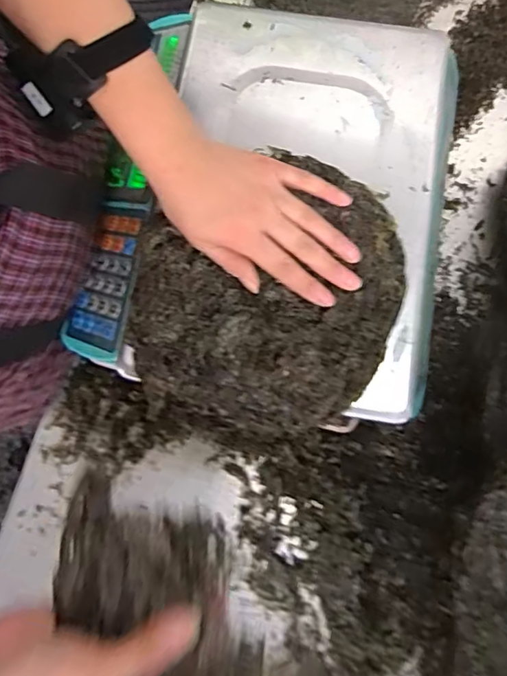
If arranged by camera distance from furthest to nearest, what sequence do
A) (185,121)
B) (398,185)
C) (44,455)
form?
(44,455) > (398,185) > (185,121)

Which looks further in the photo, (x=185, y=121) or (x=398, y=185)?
(x=398, y=185)

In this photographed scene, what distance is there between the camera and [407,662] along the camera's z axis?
2.082 feet

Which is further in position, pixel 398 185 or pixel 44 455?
pixel 44 455

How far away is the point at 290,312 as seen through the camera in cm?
41.5

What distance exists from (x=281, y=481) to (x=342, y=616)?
131 mm

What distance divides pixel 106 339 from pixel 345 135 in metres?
0.271

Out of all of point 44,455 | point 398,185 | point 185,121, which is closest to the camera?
point 185,121

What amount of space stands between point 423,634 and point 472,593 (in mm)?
181

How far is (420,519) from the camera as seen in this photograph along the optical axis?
60.1 cm

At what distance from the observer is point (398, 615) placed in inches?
24.46

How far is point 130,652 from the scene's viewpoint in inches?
15.63

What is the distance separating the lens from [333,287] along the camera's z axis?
40.8 cm

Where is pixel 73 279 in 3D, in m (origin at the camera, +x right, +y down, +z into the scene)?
(-0.142, -0.058, 0.449)

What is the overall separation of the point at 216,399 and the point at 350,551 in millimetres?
252

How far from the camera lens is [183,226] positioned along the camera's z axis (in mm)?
392

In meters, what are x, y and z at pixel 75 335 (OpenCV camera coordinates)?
(-0.156, -0.018, 0.522)

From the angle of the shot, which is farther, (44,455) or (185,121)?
(44,455)

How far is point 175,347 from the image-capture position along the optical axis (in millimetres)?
420

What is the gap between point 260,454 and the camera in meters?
0.620

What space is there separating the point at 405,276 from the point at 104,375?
1.160 feet

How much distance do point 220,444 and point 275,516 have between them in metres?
0.091

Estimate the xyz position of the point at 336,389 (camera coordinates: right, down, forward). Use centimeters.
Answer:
(6.2, 2.6, 40.2)
